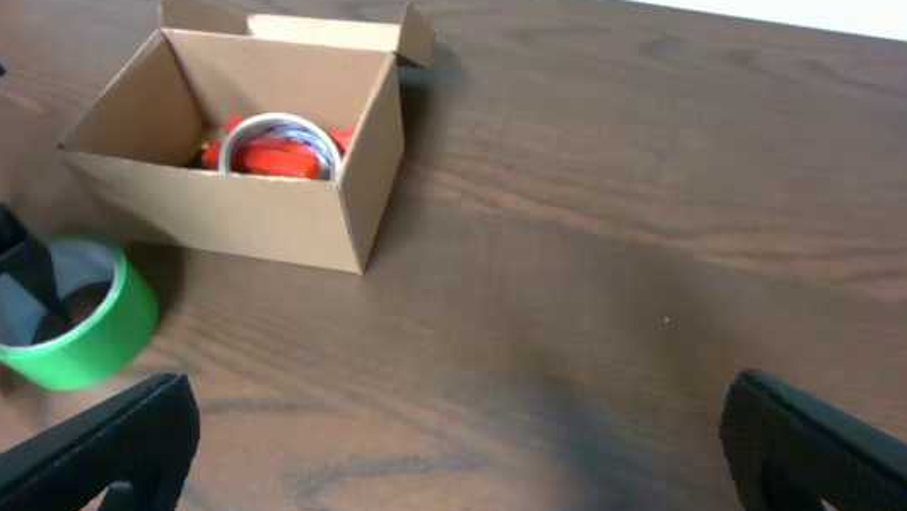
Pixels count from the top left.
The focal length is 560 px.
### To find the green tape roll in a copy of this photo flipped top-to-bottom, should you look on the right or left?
left

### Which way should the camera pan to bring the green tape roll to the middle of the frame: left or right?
left

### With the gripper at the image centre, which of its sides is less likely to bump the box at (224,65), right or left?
right

